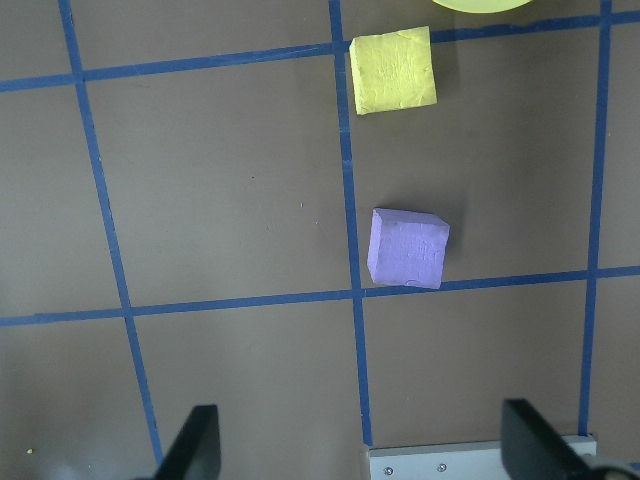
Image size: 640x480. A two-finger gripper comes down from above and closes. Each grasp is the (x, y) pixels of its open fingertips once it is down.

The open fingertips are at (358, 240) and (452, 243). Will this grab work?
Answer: Yes

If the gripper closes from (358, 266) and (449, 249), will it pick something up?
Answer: Yes

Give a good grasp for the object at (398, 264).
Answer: [[361, 240], [448, 250]]

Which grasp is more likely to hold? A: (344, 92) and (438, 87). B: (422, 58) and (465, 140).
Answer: A

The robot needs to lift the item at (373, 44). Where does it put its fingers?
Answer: [[339, 82], [439, 66]]

